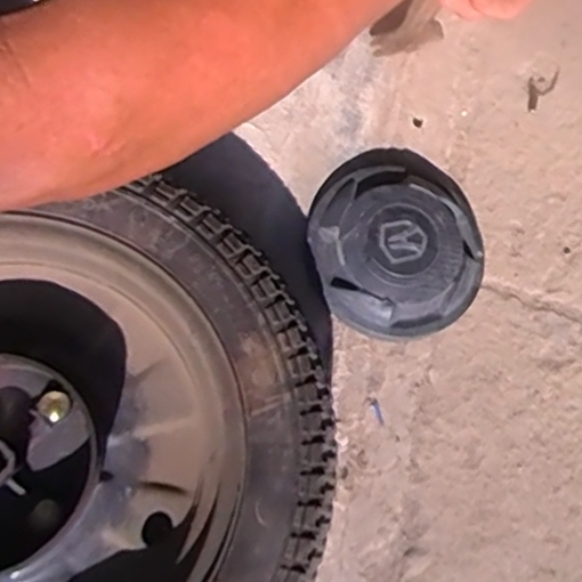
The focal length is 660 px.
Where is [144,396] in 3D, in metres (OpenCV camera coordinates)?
(-0.107, 0.078, 0.529)

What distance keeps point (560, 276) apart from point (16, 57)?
0.515m

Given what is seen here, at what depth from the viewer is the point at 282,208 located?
60.9 centimetres

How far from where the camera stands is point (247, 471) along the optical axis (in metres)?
0.473

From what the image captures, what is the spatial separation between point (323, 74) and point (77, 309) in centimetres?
31.6

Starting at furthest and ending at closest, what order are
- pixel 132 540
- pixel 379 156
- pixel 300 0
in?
pixel 379 156 → pixel 132 540 → pixel 300 0

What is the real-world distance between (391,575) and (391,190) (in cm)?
32.9

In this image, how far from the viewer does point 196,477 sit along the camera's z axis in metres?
0.513

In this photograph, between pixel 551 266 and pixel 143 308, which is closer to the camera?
pixel 143 308

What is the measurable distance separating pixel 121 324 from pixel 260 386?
0.124 meters

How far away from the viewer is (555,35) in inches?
26.59

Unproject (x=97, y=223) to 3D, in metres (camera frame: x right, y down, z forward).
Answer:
(-0.133, -0.049, 0.492)

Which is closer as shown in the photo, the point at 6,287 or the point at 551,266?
the point at 6,287

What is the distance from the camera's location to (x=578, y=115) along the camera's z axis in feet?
2.135

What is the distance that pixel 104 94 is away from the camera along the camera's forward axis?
0.803 feet

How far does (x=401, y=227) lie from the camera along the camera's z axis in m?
0.582

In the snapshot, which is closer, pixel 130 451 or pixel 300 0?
pixel 300 0

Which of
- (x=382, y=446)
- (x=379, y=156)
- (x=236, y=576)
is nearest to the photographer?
(x=236, y=576)

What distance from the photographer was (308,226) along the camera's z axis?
599 millimetres

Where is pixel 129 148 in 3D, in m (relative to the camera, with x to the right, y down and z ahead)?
(-0.061, -0.056, 0.267)

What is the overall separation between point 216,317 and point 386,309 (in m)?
0.157

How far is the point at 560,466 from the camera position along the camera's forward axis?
558 mm

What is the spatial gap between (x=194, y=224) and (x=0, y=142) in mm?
268
